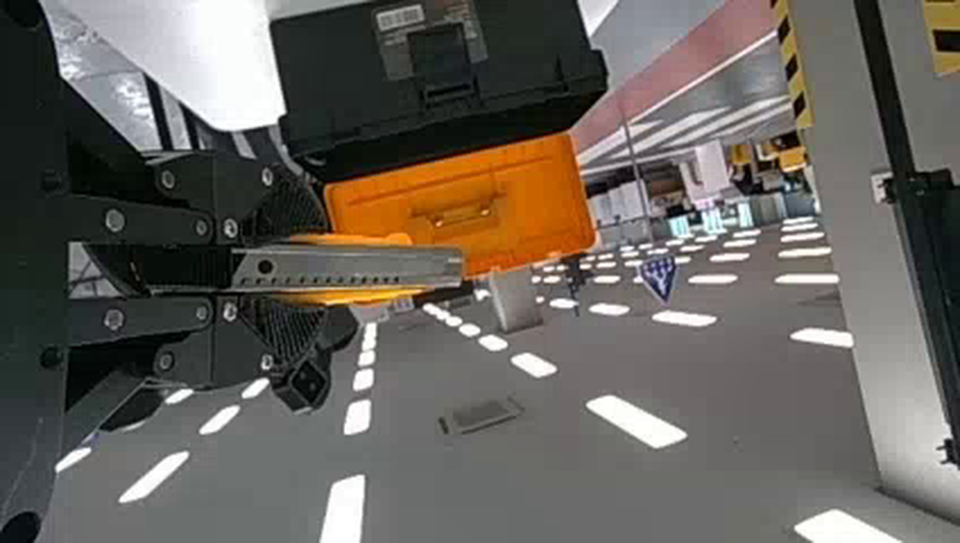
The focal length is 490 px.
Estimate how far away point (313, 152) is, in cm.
50.0
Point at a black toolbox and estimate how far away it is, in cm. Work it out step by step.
Pixel: (424, 80)
Endpoints: (288, 105), (587, 41)
Size in the image = √((587 − 288)² + (105 − 41)²) = 306 px
Actual size ≈ 32.5 cm
Depth = focal length × actual size / size in the image = 490 × 32.5 / 306 = 52.0 cm
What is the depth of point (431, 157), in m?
0.677
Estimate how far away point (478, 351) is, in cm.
713.0
